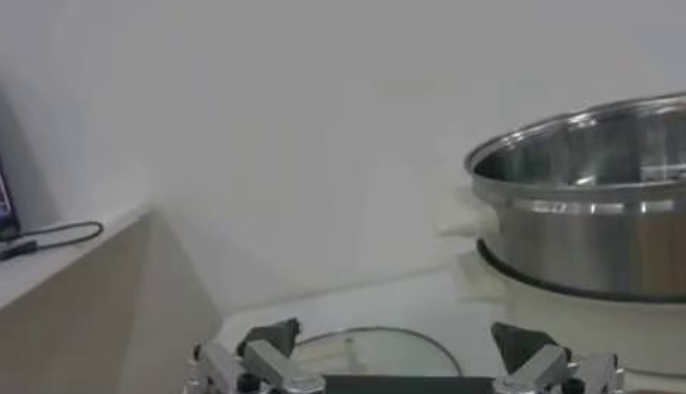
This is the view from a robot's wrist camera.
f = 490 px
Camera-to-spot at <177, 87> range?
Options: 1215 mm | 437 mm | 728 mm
728 mm
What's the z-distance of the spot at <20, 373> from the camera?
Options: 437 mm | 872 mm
872 mm
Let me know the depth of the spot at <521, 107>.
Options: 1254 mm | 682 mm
682 mm
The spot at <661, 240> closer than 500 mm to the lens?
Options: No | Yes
Yes
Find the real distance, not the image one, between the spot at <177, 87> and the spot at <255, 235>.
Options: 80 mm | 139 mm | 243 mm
243 mm
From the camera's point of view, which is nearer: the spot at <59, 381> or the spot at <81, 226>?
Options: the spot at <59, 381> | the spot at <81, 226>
the spot at <81, 226>
